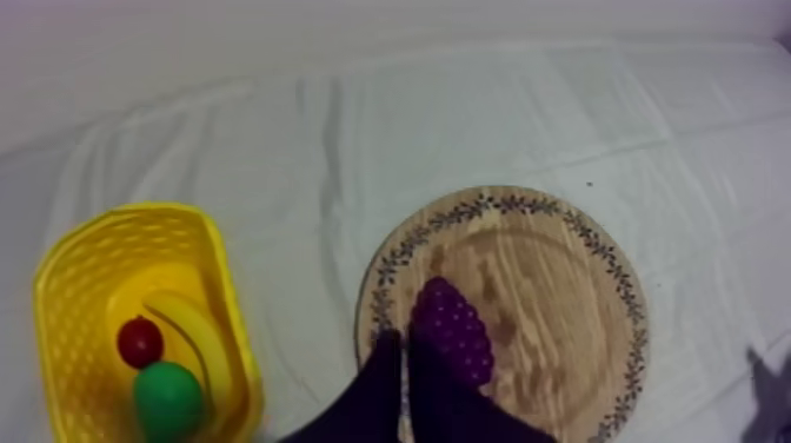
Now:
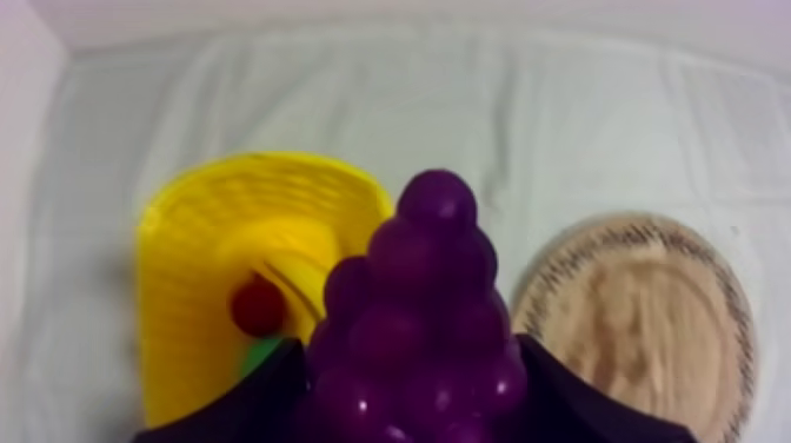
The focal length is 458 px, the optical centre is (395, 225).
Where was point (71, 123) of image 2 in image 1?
out of view
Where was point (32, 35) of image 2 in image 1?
out of view
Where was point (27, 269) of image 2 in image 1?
out of view
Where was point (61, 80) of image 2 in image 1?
out of view
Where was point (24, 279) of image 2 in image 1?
out of view
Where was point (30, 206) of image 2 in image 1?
out of view
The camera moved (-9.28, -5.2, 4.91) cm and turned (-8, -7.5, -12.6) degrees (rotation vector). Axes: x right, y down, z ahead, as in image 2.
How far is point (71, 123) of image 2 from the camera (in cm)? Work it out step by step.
Match in image 1: out of view, so can't triangulate
Depth by eye ≈ 46.2 cm
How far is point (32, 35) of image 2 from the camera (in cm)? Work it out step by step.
Match in image 1: out of view, so can't triangulate
Depth by eye ≈ 39.6 cm
